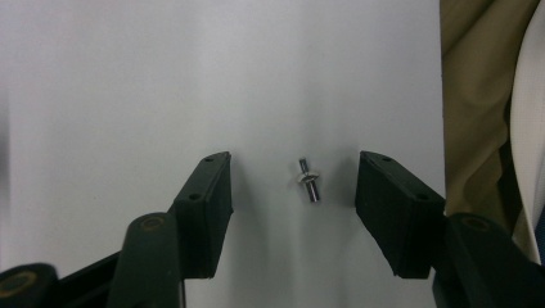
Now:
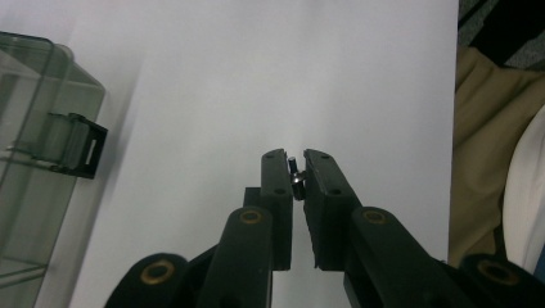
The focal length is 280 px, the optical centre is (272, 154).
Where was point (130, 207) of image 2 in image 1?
[35, 219]
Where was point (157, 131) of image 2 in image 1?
[42, 114]
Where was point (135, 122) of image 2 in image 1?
[8, 108]
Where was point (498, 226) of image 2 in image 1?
[504, 143]
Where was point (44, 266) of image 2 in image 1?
out of view
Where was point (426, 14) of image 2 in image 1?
out of view
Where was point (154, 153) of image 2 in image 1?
[47, 144]
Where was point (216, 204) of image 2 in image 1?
[143, 194]
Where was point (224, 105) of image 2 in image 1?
[122, 60]
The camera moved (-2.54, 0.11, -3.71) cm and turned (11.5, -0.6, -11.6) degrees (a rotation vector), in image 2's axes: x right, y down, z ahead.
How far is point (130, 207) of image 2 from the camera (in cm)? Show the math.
Same point in image 1: (35, 219)
Lens distortion: small
Corrected for the turn = (35, 219) rotated by (-11.5, 0.6, 11.6) degrees = (14, 228)
Shift in x = 14 - 130 = -116 px
Pixels from centre = 14 - 272 = -258 px
Depth = (focal length * move right - pixels from centre * move ahead) / shift = (280 * (-2.54) - (-258) * (-3.71)) / (-116) = (-711.2 - 957.18) / (-116) = -1668.38 / (-116) = 14.4 cm
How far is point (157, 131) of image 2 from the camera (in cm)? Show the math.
Same point in image 1: (42, 114)
Lens distortion: small
Corrected for the turn = (42, 114) rotated by (-11.5, 0.6, 11.6) degrees = (59, 127)
Shift in x = 59 - 157 = -98 px
Pixels from centre = 59 - 272 = -213 px
Depth = (focal length * move right - pixels from centre * move ahead) / shift = (280 * (-2.54) - (-213) * (-3.71)) / (-98) = (-711.2 - 790.23) / (-98) = -1501.43 / (-98) = 15.3 cm
